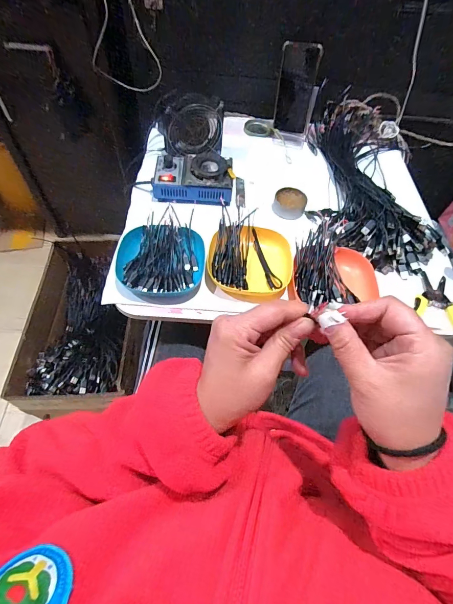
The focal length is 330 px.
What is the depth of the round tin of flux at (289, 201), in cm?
64.8
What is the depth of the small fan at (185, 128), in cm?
67.4
